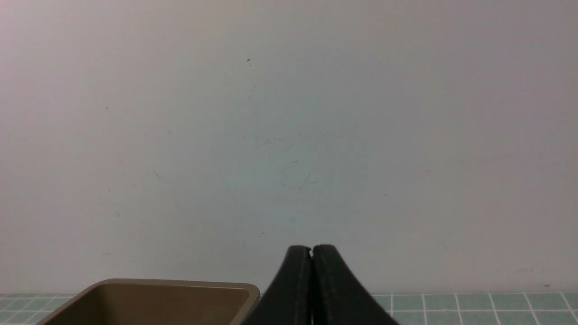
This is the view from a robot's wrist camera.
proximity winner point 248,69 vs point 512,44:
Point 512,44.
proximity winner point 426,243 vs point 484,46:
Point 484,46.
point 248,69 to point 426,243 straight line:
15.2 inches.
point 392,123 camera distance:
23.5 inches.
